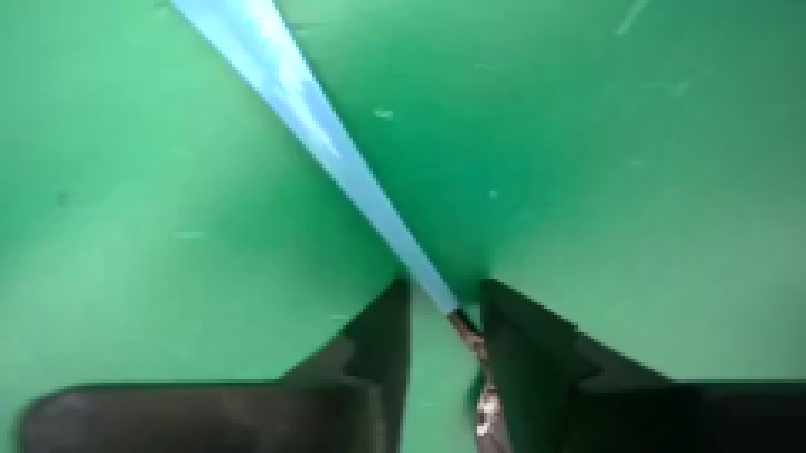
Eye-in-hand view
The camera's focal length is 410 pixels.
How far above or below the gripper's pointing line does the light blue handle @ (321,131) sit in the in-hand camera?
Up by 4.6 centimetres

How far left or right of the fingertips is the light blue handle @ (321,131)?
Left by 2.7 centimetres

